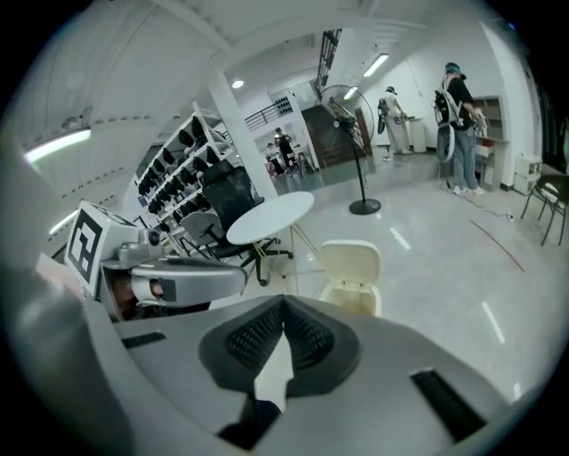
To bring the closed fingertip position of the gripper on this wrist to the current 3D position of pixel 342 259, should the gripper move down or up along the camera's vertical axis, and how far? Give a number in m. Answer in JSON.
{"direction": "down", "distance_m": 0.044}

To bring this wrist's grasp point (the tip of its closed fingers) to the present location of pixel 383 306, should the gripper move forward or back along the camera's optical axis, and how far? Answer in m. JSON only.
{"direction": "forward", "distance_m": 0.519}

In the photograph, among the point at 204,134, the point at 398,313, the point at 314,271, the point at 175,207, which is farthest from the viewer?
the point at 175,207

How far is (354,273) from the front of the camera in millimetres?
424

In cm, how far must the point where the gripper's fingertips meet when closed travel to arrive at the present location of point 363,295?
47.2

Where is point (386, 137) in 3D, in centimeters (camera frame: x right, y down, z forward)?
(318.0, -290.8, 315.9)

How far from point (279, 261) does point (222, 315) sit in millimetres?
1296

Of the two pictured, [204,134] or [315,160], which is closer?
[204,134]

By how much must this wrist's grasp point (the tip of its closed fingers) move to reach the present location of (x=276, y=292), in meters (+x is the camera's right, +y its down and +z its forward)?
(-0.074, 0.465, 0.929)

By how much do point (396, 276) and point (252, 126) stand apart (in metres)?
7.562

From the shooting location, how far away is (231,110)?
4.613 feet

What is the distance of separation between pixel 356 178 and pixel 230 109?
2.051 metres

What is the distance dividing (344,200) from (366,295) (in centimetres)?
176.0

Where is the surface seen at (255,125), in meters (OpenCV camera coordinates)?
(-1.476, -5.069, 5.476)

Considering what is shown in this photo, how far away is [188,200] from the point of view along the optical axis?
5.456 feet

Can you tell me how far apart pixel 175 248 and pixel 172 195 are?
104.9 cm

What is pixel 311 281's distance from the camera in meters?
0.994

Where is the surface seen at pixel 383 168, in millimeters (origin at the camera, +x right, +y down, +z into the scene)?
(1564, -970, 1760)

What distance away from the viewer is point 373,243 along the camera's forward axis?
1054 millimetres

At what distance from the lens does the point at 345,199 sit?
1932mm

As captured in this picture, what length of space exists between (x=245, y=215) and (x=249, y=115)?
7.274 m

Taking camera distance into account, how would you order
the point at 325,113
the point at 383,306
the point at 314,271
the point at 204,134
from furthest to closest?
the point at 325,113 → the point at 204,134 → the point at 314,271 → the point at 383,306

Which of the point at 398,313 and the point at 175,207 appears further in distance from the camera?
the point at 175,207

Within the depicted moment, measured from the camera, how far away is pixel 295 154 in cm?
326.7

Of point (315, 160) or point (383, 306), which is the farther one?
point (315, 160)

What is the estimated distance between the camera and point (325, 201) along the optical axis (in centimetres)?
200.6

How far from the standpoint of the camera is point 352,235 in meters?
1.249
